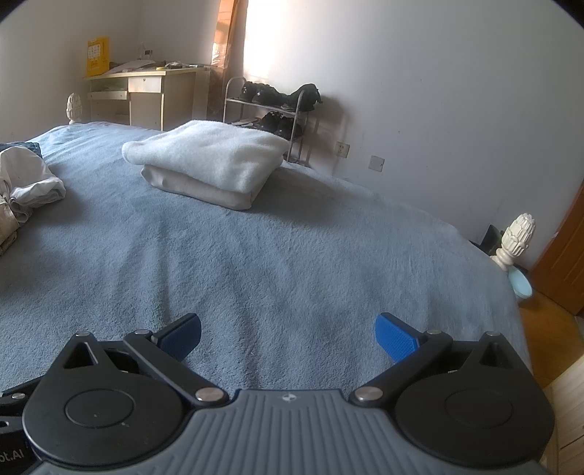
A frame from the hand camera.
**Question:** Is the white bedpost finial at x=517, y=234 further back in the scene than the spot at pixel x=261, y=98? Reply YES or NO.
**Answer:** NO

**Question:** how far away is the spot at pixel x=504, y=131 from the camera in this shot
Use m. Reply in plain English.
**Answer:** From where the picture was taken, the spot at pixel x=504, y=131 is about 1.083 meters away.

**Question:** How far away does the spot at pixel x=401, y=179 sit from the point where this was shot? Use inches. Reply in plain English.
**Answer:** From the viewpoint of this photo, the spot at pixel x=401, y=179 is 60.3 inches away.

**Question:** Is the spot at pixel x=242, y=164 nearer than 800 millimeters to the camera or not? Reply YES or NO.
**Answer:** YES

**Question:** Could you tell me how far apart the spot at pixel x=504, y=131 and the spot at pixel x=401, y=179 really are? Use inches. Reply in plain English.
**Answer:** As the crow flies, the spot at pixel x=504, y=131 to the spot at pixel x=401, y=179 is 29.8 inches.

